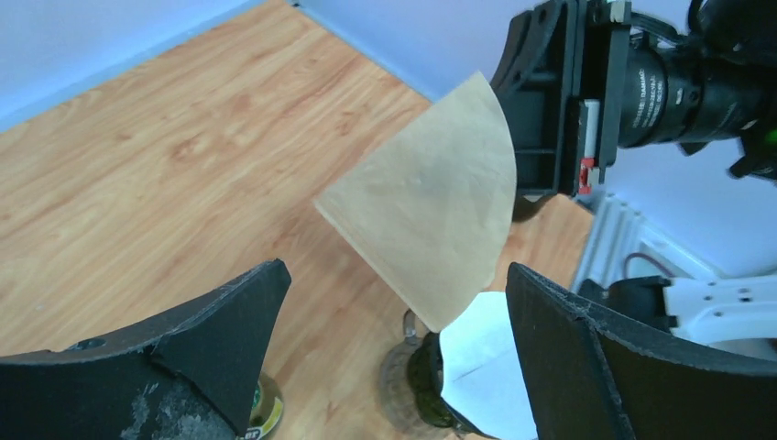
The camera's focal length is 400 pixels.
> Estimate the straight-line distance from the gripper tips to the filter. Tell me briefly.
8.2 centimetres.
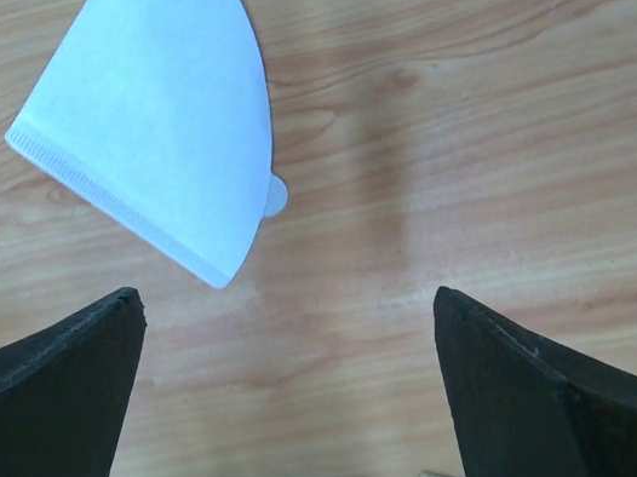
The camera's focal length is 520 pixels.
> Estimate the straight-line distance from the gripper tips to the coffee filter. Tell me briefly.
11.0 centimetres.
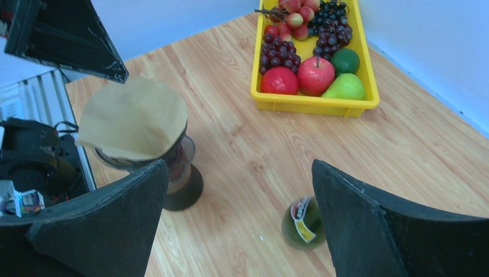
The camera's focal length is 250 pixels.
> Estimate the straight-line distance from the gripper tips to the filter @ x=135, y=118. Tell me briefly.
16.3 centimetres.
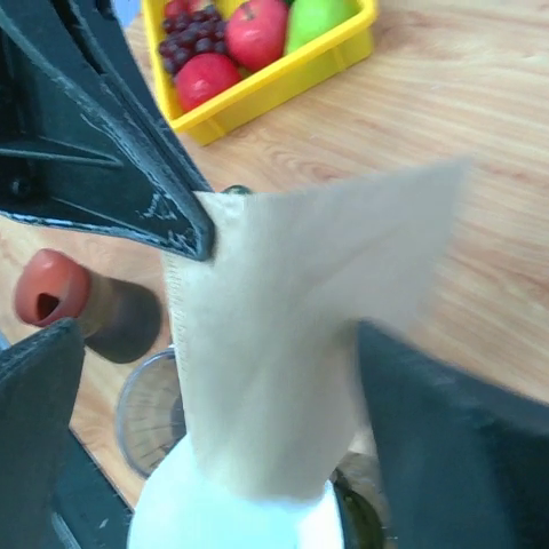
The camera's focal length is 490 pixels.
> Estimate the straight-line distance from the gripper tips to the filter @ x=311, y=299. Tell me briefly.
3.6 centimetres.
